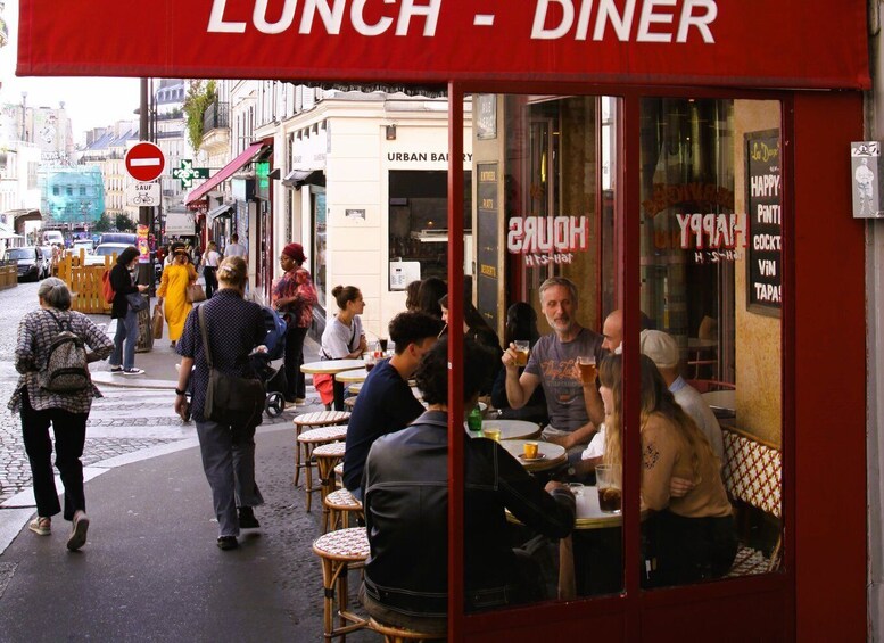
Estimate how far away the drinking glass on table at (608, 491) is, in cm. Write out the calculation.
Opposite edges: (607, 464), (610, 512)
Physical size ≈ 19.5 cm
Apparent size = √((610 − 607)² + (512 − 464)²) = 48 px
Focal length ≈ 1250 px
Depth = focal length × physical size / apparent size = 1250 × 19.5 / 48 = 507.8 cm
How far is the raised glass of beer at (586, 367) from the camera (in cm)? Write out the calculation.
Opposite edges: (586, 356), (586, 382)
Physical size ≈ 11.5 cm
Apparent size = 382 − 356 = 26 px
Depth = focal length × physical size / apparent size = 1250 × 11.5 / 26 = 552.9 cm
